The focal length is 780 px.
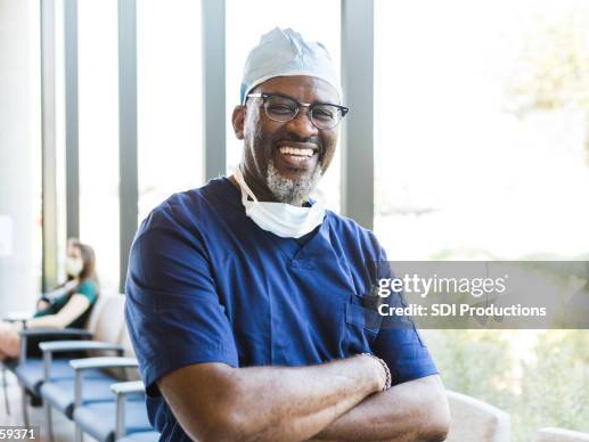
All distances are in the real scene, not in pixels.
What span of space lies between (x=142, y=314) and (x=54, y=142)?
6.87 meters

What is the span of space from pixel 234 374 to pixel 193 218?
0.96 feet

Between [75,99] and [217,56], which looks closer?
[217,56]

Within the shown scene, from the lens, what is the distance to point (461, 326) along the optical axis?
2.38 meters

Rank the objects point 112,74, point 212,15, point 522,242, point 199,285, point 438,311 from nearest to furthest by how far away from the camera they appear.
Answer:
point 199,285 → point 438,311 → point 522,242 → point 212,15 → point 112,74

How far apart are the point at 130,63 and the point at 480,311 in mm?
3927

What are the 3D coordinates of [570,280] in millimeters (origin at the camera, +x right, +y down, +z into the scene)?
(775, 168, 2191)

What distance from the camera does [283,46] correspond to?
59.0 inches

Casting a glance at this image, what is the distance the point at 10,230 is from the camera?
6.83m

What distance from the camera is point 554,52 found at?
2731mm

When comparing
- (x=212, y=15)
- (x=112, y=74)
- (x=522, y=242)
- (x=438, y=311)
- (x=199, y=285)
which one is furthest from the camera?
(x=112, y=74)

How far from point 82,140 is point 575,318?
5.79 metres

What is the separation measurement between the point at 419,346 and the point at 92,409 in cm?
271

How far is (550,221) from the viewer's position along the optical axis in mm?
2707

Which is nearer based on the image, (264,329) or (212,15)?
(264,329)

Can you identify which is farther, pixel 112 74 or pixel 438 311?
pixel 112 74

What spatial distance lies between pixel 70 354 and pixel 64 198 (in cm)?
259

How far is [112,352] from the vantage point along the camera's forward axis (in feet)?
16.2

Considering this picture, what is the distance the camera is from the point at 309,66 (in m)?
1.50

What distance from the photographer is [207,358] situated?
4.24ft

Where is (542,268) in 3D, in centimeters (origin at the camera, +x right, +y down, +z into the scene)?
(74, 14, 233)

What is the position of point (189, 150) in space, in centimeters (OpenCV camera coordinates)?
(-72, -48, 541)

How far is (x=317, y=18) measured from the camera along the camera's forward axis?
350cm
